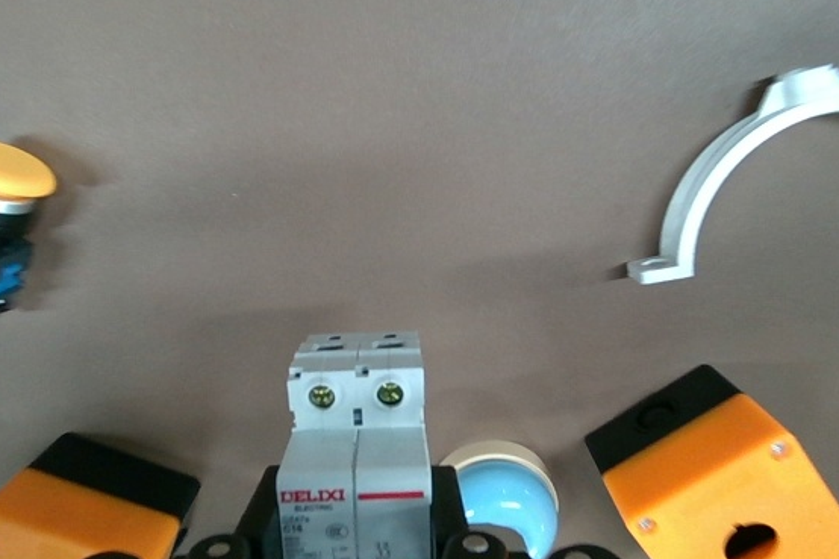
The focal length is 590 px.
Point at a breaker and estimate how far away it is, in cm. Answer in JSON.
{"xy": [356, 476], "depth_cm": 13.8}
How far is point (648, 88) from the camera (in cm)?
24.4
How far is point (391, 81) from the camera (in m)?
0.247
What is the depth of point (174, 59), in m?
0.247
